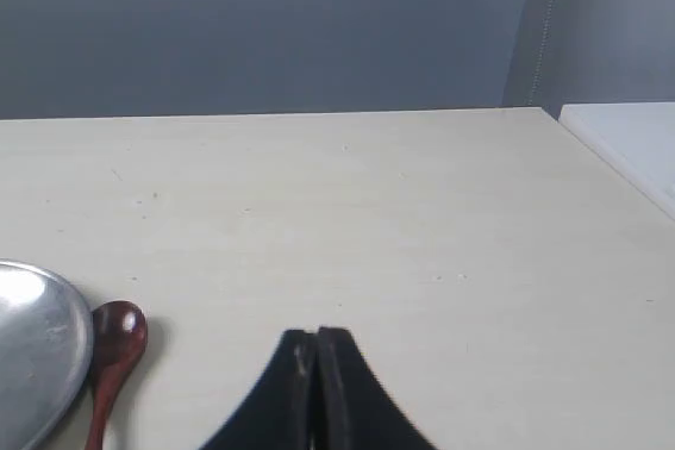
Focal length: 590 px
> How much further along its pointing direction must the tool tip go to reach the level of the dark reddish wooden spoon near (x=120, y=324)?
Around 213 millimetres forward.
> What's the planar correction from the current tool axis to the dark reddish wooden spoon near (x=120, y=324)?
The gripper should go 119 millimetres to the left and 117 millimetres down.
